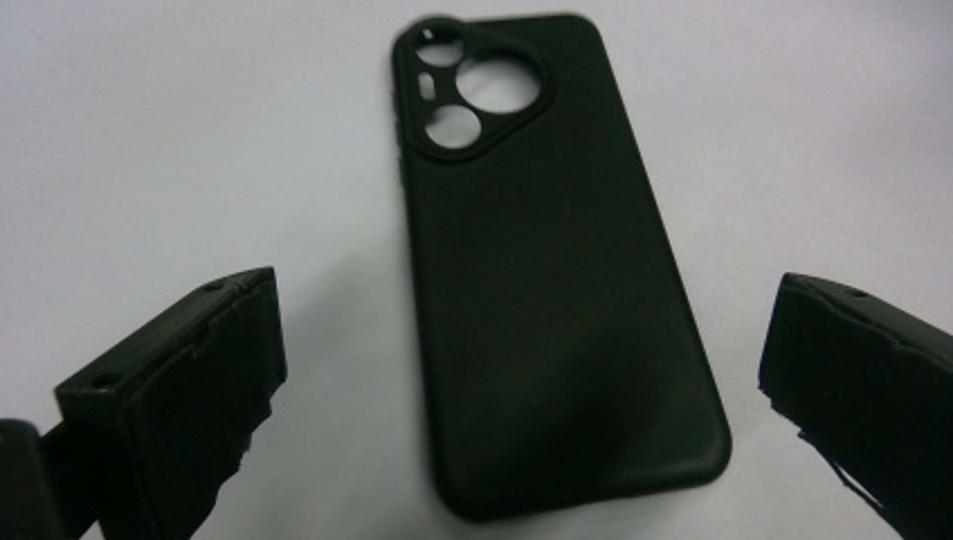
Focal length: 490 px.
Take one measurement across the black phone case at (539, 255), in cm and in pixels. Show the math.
Physical size ≈ 7.5 cm
Opposite edges: (413, 277), (664, 234)
Apparent size = sqrt((664 - 413)^2 + (277 - 234)^2) = 255 px
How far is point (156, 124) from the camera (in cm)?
16.7
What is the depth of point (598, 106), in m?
0.16
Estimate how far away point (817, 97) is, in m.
0.18
